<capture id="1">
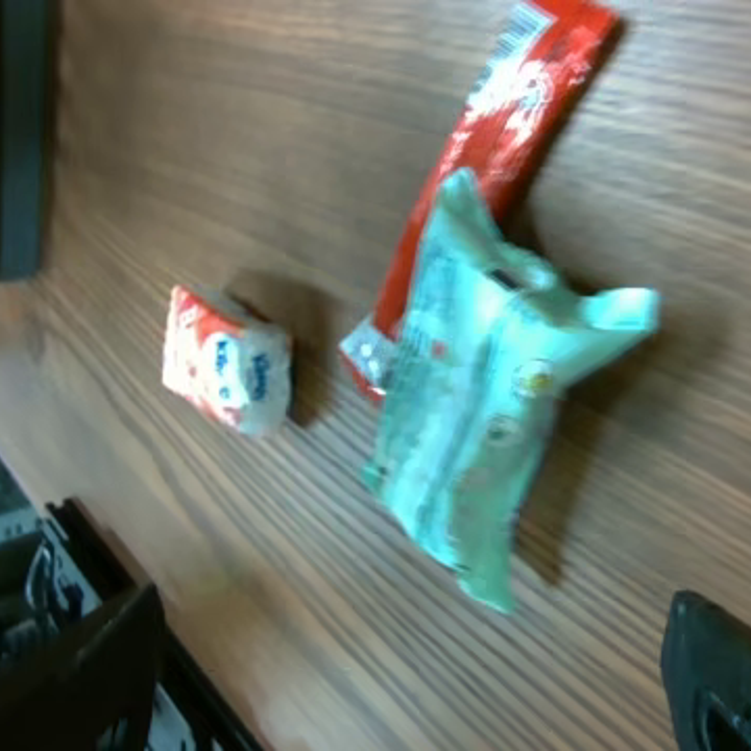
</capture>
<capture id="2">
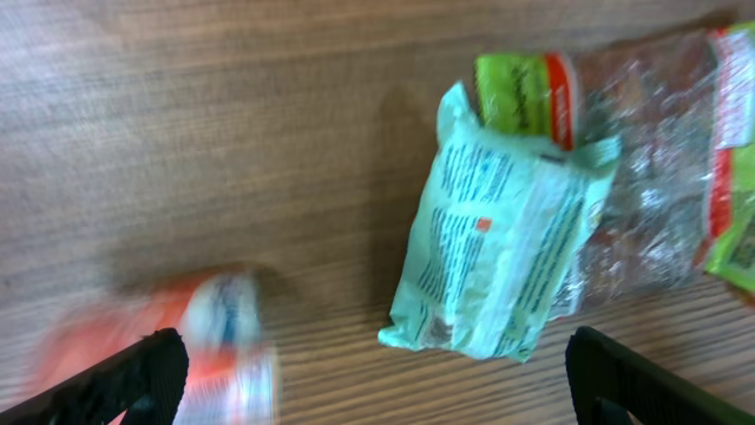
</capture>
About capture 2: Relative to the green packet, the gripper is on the left.
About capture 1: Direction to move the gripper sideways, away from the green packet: left.
